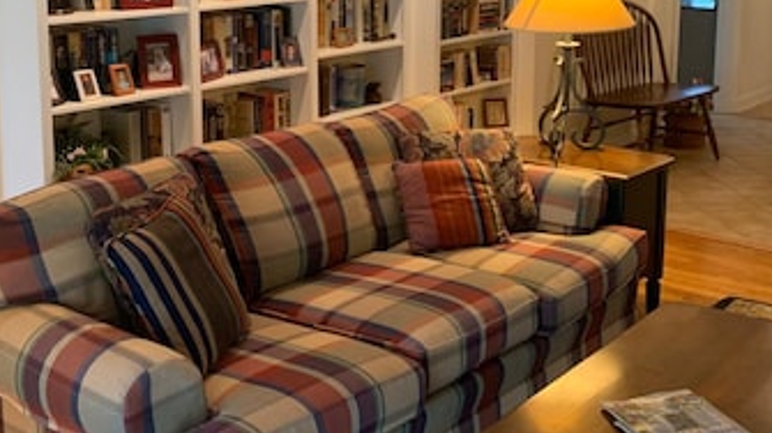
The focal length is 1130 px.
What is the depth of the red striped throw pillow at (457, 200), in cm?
341.6
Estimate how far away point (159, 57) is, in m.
4.129
